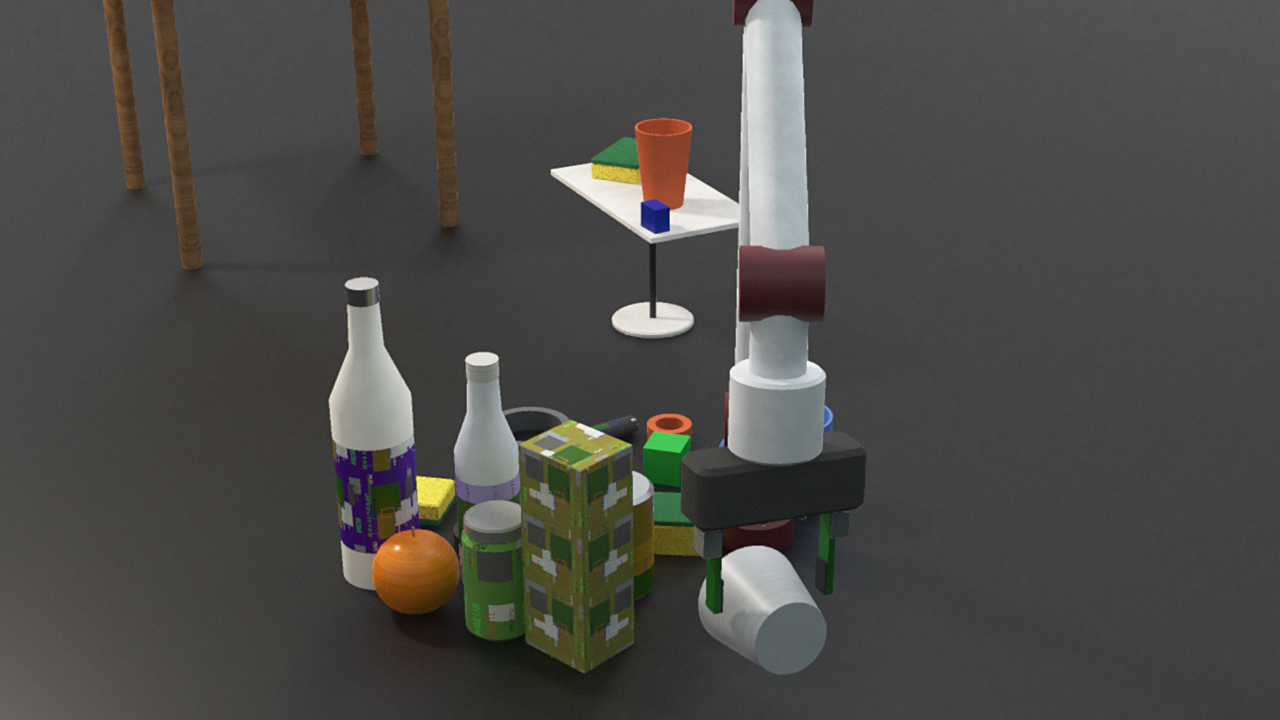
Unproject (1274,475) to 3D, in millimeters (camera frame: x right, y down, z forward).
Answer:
(679, 124, 1928)

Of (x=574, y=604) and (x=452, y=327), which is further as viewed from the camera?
(x=452, y=327)

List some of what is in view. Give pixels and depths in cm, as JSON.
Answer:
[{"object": "cup", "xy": [766, 612], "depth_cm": 142.6}, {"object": "box", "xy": [577, 544], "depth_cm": 154.5}]

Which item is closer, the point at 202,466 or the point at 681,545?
the point at 681,545

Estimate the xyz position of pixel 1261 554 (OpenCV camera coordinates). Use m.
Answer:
(0.613, 0.192, 1.778)

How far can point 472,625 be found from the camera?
5.388ft

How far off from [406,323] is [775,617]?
101.1 centimetres

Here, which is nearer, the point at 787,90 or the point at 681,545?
the point at 787,90

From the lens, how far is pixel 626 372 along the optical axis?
2176 mm

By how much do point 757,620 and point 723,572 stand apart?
0.213ft

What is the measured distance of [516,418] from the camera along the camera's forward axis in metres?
2.03

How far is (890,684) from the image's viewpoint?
157.9 centimetres

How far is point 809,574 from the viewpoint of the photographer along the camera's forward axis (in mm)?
1748

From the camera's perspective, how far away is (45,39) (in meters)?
3.66

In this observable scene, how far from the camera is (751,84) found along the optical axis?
4.723ft

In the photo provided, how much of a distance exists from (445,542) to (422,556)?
3.5 centimetres

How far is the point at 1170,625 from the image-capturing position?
1663mm

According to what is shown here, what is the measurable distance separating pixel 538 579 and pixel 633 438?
1.439 feet
